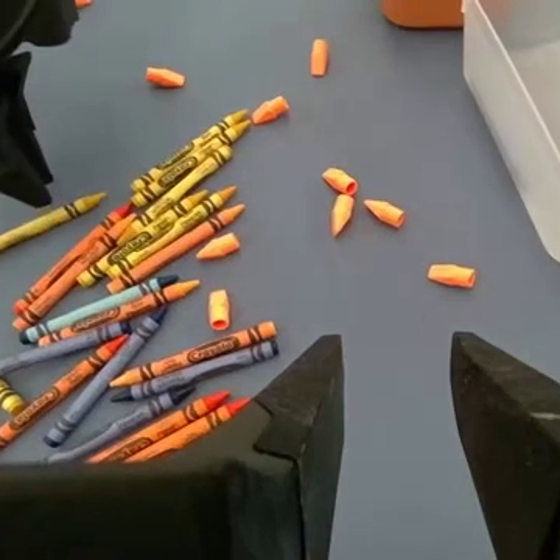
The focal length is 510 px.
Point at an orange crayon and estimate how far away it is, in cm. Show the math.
Location: (260, 333)
Endpoints: (110, 384), (276, 327)
Span in pixels = sqrt((276 - 110)^2 + (384 - 327)^2) = 176 px
Physical span ≈ 9.3 cm
Depth = focal length * physical span / span in pixels = 510 * 9.3 / 176 = 26.9 cm
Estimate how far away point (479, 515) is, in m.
0.234
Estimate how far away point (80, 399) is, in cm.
26.4
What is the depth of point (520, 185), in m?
0.299
